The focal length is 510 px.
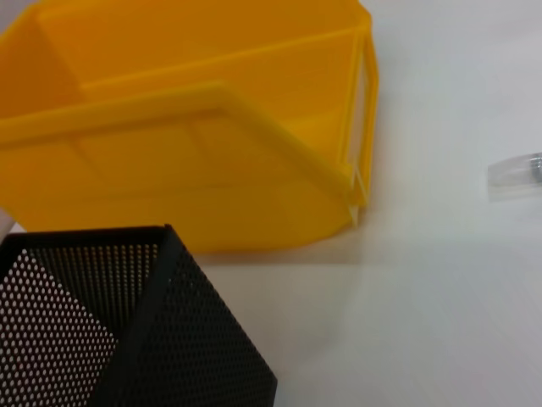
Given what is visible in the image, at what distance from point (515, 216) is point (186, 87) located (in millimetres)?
169

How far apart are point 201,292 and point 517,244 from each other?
0.16m

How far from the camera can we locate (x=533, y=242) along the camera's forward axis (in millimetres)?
241

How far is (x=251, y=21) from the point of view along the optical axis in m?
0.31

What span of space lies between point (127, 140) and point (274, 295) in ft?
0.35

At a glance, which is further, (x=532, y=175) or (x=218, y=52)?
(x=218, y=52)

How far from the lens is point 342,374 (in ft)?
0.75

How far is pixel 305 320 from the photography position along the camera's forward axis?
0.828ft

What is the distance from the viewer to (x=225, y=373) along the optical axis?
18.0 centimetres

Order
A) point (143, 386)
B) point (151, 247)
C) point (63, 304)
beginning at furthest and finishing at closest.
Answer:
point (63, 304) > point (151, 247) > point (143, 386)

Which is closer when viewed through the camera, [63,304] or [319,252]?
[63,304]

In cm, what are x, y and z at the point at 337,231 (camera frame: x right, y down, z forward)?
(4.0, 1.4, 28.4)

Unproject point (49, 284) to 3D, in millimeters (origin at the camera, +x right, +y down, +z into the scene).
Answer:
(-81, 30, 196)

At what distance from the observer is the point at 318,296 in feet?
0.85

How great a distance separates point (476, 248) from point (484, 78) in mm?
134

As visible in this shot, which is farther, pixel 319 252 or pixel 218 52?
pixel 218 52

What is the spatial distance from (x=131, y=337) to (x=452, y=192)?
0.20 meters

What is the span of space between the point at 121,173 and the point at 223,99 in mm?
76

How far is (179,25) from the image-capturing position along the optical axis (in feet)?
1.04

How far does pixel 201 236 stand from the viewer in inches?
11.03

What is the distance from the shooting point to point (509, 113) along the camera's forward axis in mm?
301

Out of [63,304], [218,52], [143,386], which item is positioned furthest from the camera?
[218,52]

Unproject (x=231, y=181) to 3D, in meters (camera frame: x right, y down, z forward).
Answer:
(-0.016, -0.011, 0.238)
